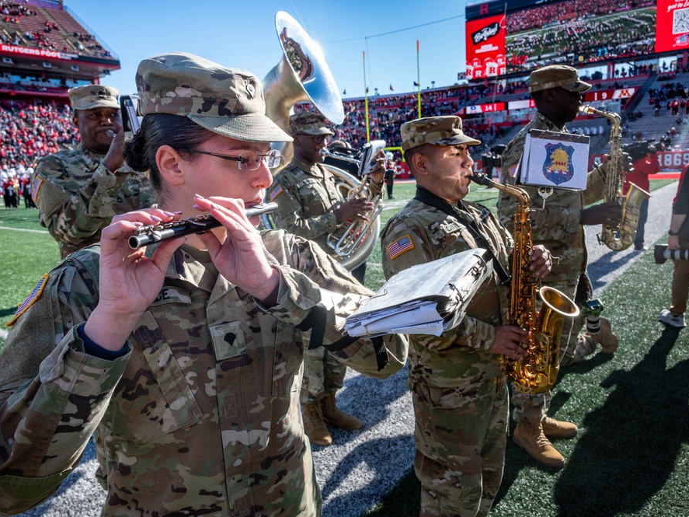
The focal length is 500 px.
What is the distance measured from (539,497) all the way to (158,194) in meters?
3.09

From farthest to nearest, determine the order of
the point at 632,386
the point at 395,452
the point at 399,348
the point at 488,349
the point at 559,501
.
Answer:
the point at 632,386 > the point at 395,452 > the point at 559,501 > the point at 488,349 > the point at 399,348

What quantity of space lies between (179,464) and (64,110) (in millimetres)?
62716

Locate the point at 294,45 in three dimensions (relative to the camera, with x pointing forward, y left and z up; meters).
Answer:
(3.66, 0.37, 1.55)

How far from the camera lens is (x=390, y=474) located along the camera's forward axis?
3603 millimetres

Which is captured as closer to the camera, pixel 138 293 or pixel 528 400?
pixel 138 293

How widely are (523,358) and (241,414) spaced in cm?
172

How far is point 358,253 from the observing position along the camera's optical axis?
548cm

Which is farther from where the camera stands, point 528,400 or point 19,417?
point 528,400

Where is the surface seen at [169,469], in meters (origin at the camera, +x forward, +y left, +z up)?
(1.46, 0.51, -0.62)

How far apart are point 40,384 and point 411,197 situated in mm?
22108

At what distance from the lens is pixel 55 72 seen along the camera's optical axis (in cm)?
5793

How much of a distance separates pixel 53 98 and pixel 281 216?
2424 inches

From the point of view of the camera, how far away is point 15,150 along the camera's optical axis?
1708 inches

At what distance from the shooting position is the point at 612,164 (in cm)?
506

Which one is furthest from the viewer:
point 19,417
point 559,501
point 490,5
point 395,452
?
point 490,5

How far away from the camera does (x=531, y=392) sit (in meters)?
2.98

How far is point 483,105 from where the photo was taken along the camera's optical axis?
1834 inches

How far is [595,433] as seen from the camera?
13.2 feet

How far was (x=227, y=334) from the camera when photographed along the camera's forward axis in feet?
4.89

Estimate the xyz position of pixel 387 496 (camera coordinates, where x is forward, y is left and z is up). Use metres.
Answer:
(3.38, -0.29, -1.60)

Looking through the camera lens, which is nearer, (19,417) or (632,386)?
(19,417)

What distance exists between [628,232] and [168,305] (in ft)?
18.7
